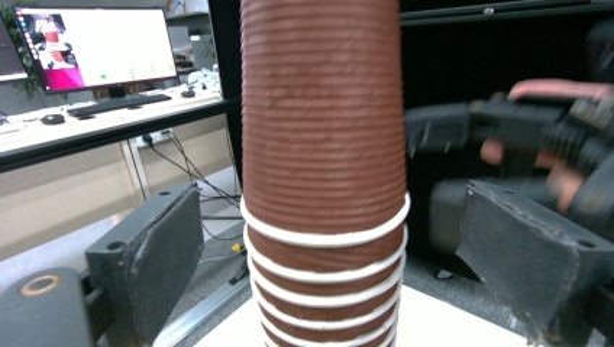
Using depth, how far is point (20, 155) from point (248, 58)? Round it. Just about 0.85 m.
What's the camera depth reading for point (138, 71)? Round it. 1.55 m.
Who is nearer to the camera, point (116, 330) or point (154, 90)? It looks like point (116, 330) is nearer.
